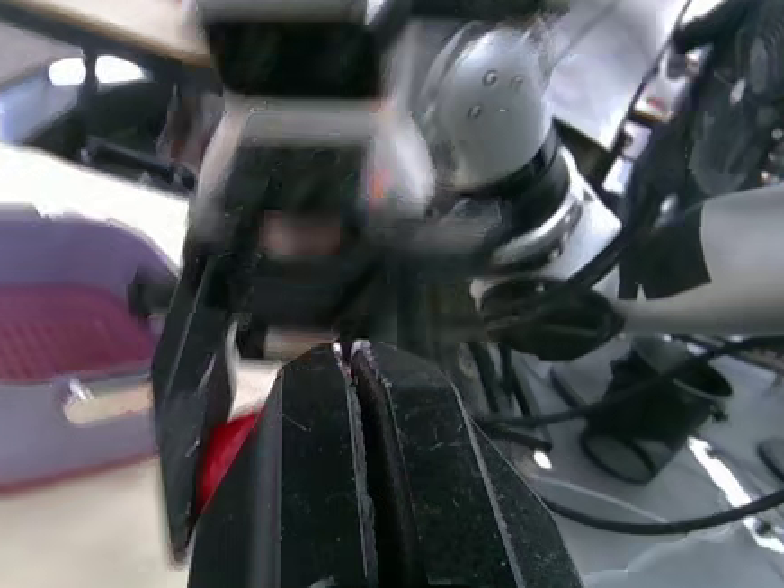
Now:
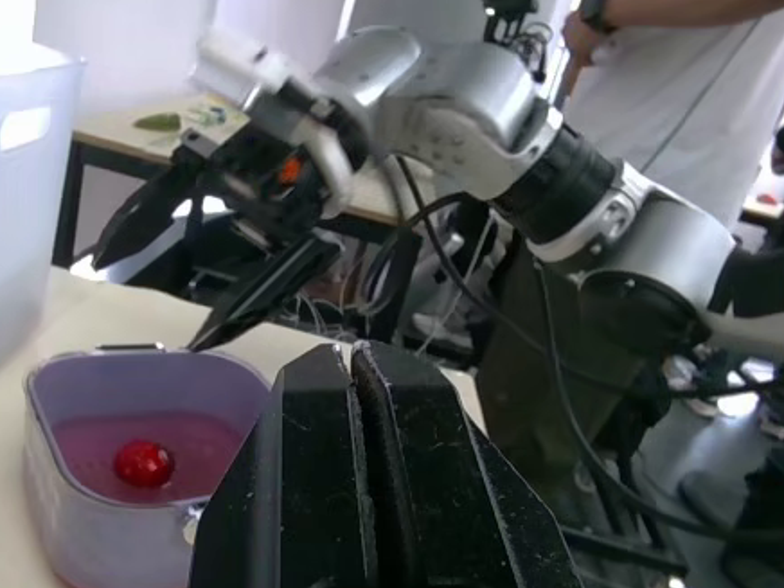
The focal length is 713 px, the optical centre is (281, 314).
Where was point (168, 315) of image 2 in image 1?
[52, 179]
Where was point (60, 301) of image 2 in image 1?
out of view
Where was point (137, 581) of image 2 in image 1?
[14, 465]
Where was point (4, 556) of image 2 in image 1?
out of view
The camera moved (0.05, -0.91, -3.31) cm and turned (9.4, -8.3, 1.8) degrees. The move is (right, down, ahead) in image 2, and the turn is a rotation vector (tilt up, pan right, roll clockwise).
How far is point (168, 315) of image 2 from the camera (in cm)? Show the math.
Same point in image 1: (52, 179)
Lens distortion: small
Corrected for the turn = (52, 179) rotated by (-9.4, 8.3, -1.8) degrees = (162, 306)
Shift in y = 306 − 315 = -9 px, too small to triangulate
Depth by eye ≈ 69.0 cm
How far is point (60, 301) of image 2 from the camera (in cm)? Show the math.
Same point in image 1: out of view, so can't triangulate
Depth by eye ≈ 67.1 cm
